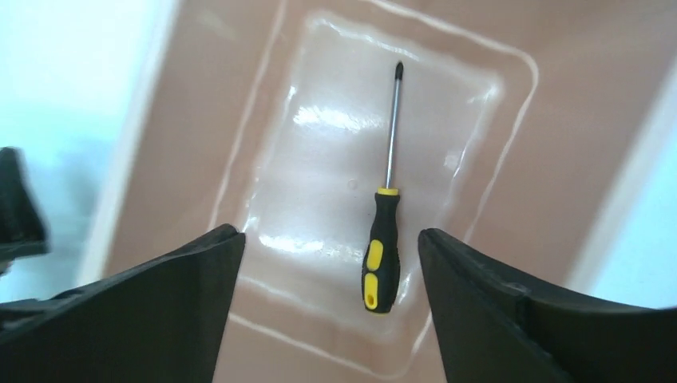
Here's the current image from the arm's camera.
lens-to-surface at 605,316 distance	4.8 centimeters
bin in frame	yes
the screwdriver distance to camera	27.7 centimeters
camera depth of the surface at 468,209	28.3 centimeters
